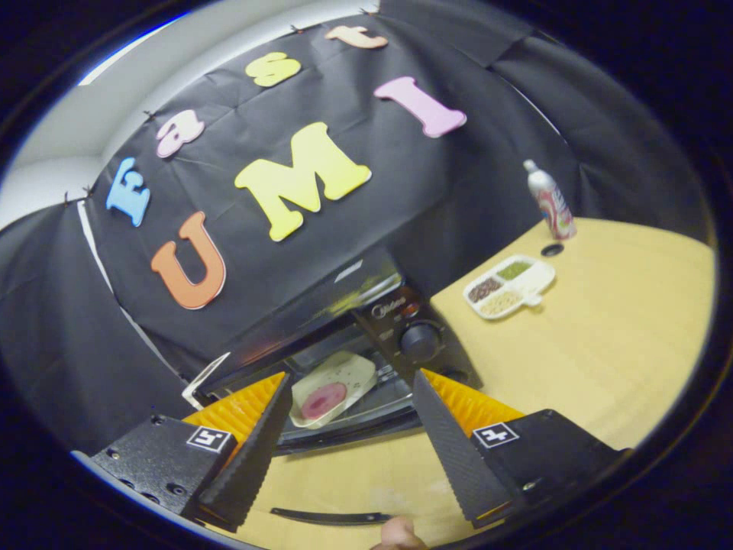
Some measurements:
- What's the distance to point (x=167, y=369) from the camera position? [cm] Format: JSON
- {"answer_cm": 75.5}
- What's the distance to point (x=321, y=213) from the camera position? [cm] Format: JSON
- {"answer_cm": 67.2}
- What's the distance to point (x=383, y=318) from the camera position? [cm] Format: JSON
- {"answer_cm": 20.5}
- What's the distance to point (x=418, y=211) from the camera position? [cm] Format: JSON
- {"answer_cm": 66.2}
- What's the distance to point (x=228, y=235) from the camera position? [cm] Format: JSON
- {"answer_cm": 68.4}
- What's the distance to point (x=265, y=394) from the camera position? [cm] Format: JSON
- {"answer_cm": 11.0}
